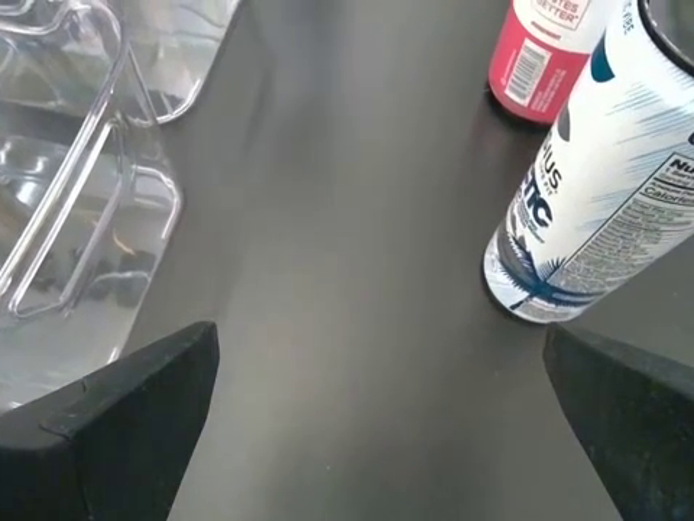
which way do i move the gripper sideways to line up with the black-topped can at (x=675, y=130)?

right

Is a 0.09 m forward movement of the gripper going to undershoot the pink can at (x=554, y=28) with the fingertips? (Y/N)

Y

left or right: the pink can at (x=554, y=28) position relative to gripper in the image?

right

The black-topped can at (x=675, y=130) stays where it is. Does the pink can at (x=554, y=28) need to move up or down in the image to get there?

down

i need to know: does the black-topped can at (x=675, y=130) go farther from the camera or closer to the camera when it's moved to the pink can at (x=554, y=28)?

farther

